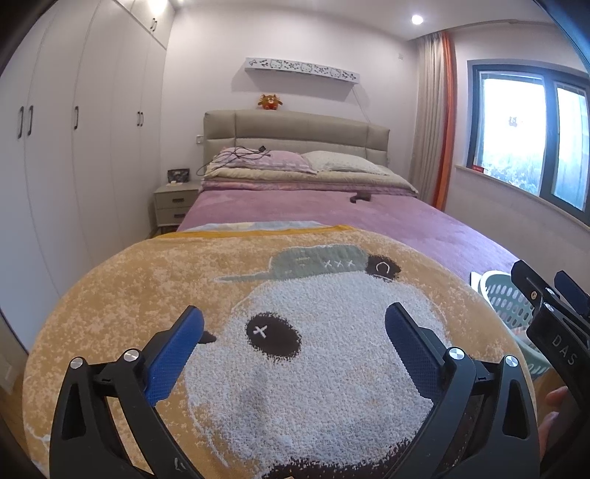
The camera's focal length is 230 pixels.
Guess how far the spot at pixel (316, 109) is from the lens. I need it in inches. 80.7 in.
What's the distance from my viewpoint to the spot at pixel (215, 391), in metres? 0.137 m.
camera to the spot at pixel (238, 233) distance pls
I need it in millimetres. 367 mm.
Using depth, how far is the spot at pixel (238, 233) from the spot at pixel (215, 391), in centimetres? 26.5 cm.
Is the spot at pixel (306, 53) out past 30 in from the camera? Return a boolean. True
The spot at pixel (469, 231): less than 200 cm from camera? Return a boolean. True
